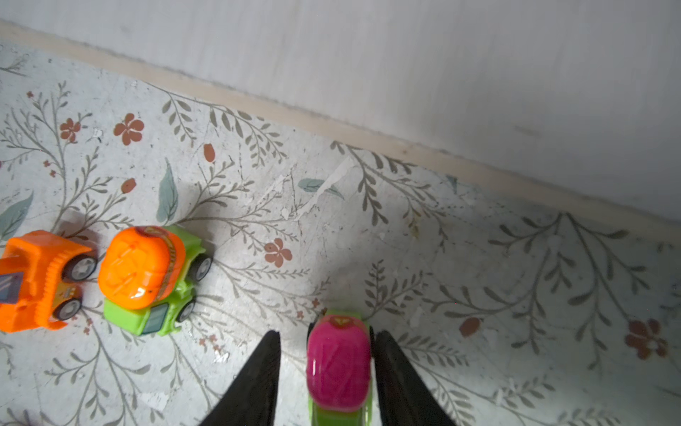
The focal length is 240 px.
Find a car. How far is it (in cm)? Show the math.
Pixel: (339, 336)
Endpoints: (306, 367), (370, 369)
Span in pixels = sqrt((370 - 306)^2 + (369 - 367)^2) = 64 px
True span: about 2.5 cm
Depth = focal length * true span / span in pixels = 240 * 2.5 / 64 = 9.4 cm
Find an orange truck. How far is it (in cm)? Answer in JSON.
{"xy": [46, 262], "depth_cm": 11.5}
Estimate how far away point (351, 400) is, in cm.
8.8
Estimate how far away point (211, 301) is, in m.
0.128
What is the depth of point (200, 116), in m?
0.130
